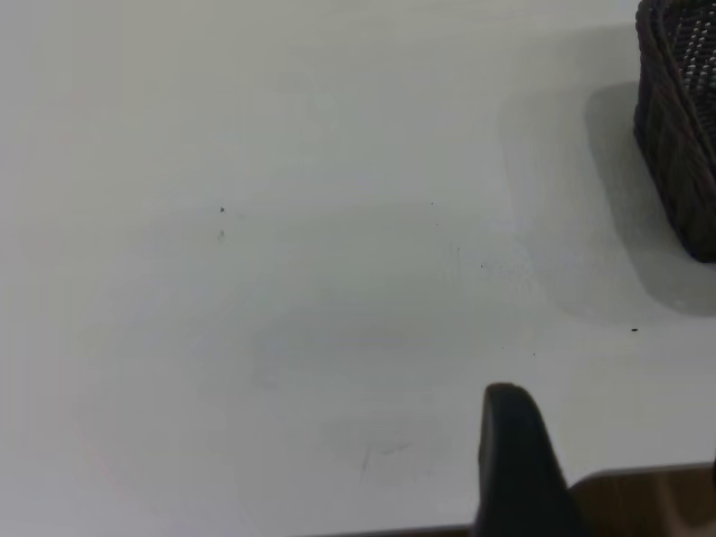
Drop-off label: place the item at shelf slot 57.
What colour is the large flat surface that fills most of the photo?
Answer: The surface is a pale greyish white.
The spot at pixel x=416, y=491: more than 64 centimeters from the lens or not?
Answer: no
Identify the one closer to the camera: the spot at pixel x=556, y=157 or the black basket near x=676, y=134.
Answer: black basket near x=676, y=134
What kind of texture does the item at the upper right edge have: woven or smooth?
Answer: Woven
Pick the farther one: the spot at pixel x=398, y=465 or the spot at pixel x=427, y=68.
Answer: spot at pixel x=427, y=68
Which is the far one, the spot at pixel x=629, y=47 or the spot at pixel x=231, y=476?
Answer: spot at pixel x=629, y=47
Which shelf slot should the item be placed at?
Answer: Shelf slot 57
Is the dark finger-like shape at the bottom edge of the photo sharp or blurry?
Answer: Blurry
